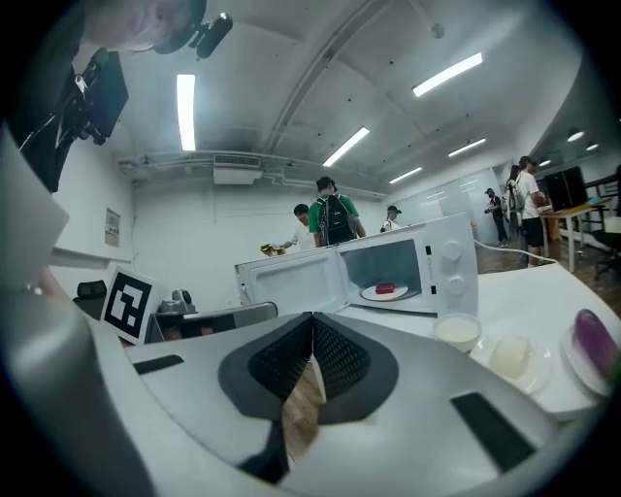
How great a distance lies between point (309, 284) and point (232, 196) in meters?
3.321

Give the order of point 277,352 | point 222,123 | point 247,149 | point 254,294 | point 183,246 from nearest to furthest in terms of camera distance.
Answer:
point 277,352, point 254,294, point 222,123, point 183,246, point 247,149

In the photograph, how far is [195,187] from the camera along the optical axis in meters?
2.595

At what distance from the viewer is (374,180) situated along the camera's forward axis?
5.215 m

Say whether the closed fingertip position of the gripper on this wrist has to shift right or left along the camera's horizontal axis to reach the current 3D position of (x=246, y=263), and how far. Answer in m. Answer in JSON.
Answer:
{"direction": "left", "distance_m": 0.172}

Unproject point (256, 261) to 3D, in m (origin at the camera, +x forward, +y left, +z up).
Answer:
(0.395, 0.156, -0.055)

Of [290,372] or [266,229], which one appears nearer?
[290,372]

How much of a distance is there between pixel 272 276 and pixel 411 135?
510.8 centimetres

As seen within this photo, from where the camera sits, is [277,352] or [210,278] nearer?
[277,352]

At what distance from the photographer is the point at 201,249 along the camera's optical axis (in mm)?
2521

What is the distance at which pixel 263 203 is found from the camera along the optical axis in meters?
3.362

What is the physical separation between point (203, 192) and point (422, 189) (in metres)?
6.806

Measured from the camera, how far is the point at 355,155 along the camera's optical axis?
400.7 centimetres

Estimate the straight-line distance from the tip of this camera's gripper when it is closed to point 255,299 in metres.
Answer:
0.328

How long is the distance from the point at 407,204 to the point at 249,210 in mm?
5538

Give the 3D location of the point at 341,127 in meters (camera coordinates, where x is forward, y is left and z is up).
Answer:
(2.821, -0.666, 2.625)

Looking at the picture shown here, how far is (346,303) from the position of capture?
537 mm

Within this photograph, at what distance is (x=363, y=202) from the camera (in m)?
5.179

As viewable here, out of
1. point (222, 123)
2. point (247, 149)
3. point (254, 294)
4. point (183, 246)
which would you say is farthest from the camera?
point (247, 149)

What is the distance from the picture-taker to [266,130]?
2.334 meters

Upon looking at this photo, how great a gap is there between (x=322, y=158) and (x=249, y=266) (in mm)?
4293

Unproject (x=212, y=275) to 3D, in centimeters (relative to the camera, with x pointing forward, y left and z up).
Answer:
(254.0, 198.2, -65.6)

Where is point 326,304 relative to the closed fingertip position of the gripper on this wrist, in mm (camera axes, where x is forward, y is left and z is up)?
(388, -59, -168)

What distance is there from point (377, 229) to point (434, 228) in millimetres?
5529

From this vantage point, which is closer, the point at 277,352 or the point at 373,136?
the point at 277,352

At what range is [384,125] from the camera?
2841 mm

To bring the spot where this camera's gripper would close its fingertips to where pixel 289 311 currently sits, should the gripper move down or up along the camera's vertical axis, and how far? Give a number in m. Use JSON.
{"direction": "down", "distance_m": 0.161}
